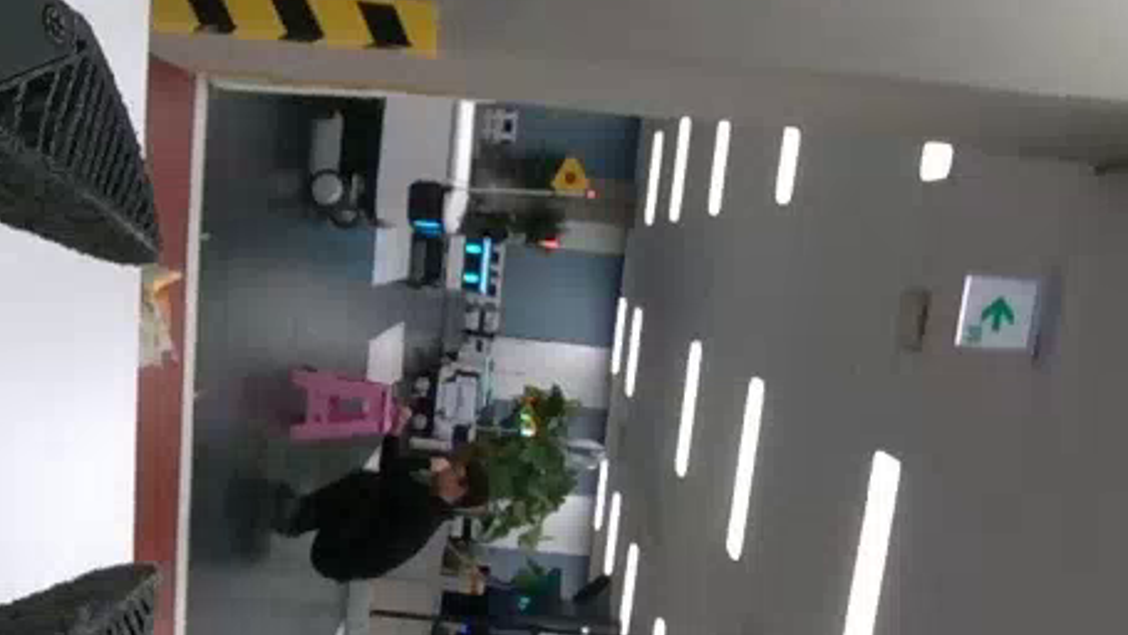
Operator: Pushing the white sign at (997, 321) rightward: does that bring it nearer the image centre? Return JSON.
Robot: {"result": "no"}
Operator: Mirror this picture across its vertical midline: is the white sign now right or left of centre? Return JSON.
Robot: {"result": "left"}
